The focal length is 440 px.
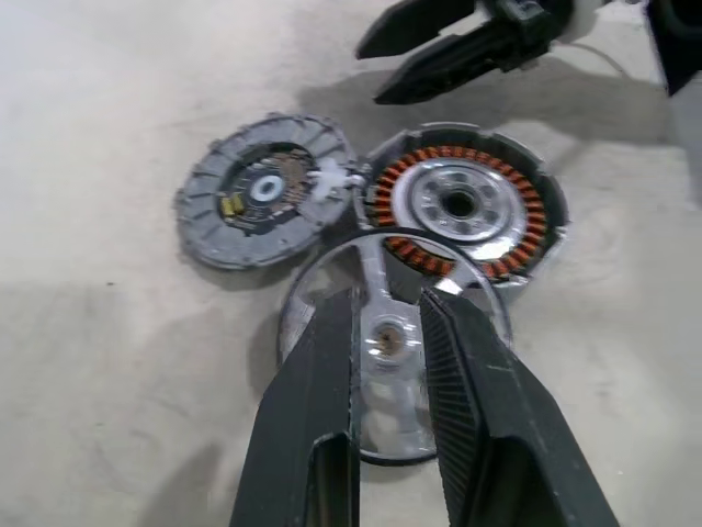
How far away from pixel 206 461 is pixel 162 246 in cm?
10.2

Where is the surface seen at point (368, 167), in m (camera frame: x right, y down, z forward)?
(0.007, -0.045, 0.197)

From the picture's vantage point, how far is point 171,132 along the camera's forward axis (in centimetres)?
24.9

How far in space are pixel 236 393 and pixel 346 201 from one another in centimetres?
9.3

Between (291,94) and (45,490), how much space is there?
0.231m

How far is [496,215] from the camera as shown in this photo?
18.8 centimetres

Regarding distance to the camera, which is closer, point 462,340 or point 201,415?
point 462,340

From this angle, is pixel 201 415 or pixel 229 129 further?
pixel 229 129

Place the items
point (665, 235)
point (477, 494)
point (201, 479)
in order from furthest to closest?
point (665, 235)
point (201, 479)
point (477, 494)

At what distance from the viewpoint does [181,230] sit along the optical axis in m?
0.213

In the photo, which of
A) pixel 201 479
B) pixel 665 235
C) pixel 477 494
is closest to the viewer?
pixel 477 494

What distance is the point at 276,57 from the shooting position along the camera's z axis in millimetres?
284

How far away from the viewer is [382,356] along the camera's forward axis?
147 mm

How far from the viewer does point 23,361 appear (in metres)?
0.179

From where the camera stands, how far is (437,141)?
0.700ft

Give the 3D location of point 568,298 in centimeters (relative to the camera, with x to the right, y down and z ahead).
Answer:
(9.8, 1.5, 19.4)

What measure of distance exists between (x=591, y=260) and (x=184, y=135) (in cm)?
22.7

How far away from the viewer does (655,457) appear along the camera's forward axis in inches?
6.34

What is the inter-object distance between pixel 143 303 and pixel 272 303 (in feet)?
0.193

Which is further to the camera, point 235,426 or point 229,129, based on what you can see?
point 229,129

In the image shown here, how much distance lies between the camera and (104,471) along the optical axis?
0.159 meters

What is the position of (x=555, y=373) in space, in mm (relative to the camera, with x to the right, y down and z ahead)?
(84, 45, 176)

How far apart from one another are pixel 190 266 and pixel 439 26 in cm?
19.7
